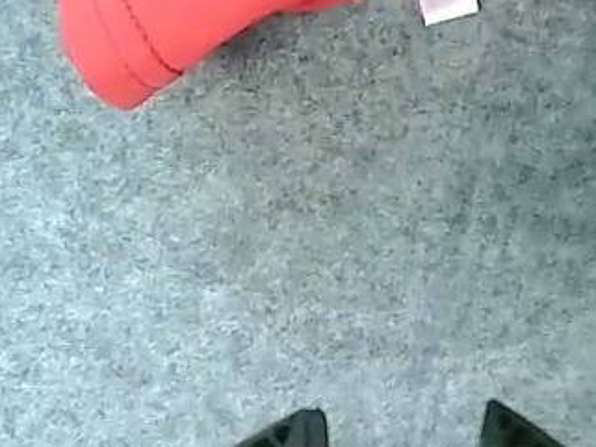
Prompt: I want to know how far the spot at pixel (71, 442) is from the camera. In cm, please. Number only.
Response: 23.9

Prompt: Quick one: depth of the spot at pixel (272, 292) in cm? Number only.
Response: 22.7

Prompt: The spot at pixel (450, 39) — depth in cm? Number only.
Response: 21.7

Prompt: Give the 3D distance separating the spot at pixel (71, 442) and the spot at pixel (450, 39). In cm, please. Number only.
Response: 15.1

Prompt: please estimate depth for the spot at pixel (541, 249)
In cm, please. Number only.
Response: 21.3

